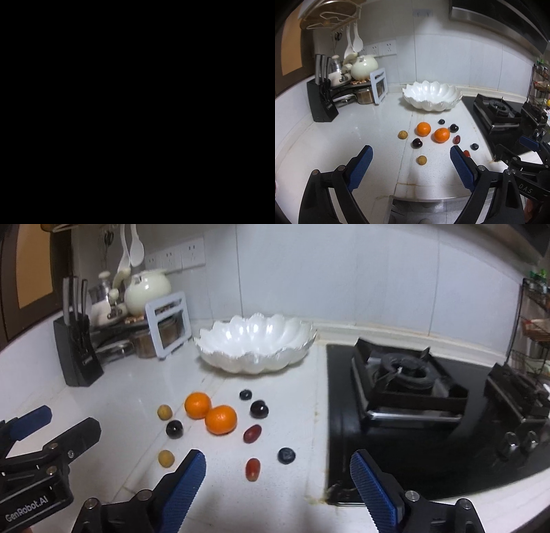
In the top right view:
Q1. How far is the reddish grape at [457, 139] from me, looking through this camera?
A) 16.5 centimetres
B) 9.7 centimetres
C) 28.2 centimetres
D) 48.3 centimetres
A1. C)

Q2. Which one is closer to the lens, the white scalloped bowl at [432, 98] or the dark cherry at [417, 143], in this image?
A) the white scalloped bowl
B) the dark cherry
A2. B)

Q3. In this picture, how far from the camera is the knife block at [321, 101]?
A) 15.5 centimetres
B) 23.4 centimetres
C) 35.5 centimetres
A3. C)

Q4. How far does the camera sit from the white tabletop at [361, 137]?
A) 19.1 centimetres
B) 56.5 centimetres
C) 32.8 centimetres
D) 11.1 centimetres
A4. C)

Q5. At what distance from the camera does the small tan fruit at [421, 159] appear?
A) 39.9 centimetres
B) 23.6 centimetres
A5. B)

